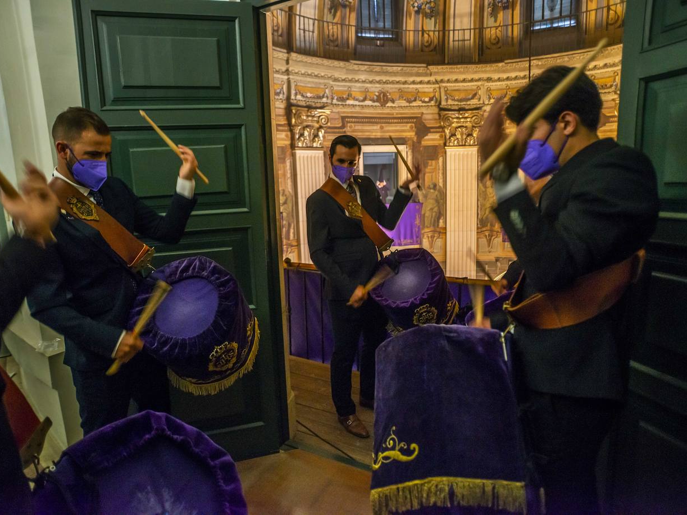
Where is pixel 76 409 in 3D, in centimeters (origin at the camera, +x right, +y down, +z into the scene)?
(-149, 85, 263)

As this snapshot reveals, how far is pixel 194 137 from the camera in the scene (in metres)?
2.33

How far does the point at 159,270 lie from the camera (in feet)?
6.07

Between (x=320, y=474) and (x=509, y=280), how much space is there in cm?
146

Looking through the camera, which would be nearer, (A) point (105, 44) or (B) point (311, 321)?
(A) point (105, 44)

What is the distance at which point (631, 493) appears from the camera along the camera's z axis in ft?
5.57

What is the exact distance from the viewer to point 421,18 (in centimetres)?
1162

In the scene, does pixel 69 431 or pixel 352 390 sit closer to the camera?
pixel 69 431

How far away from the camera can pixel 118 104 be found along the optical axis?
219 centimetres

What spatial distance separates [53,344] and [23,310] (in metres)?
0.43

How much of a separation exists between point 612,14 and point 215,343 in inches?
474

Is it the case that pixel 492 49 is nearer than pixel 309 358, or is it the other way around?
pixel 309 358

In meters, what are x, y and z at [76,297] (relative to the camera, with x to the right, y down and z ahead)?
(-0.97, 0.15, 1.72)

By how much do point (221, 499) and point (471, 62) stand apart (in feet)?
40.9

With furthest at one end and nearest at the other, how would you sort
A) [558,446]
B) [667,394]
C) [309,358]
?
[309,358], [667,394], [558,446]

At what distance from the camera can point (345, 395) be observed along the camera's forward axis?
2.99 metres

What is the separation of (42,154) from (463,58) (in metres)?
11.3

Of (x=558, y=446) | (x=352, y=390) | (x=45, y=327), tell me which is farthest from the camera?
(x=352, y=390)

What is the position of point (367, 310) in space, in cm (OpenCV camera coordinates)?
(14, 33, 294)

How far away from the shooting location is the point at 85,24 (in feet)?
6.84

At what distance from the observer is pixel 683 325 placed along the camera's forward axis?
1481 millimetres

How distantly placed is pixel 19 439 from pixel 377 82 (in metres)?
11.3

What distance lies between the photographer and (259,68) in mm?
2433
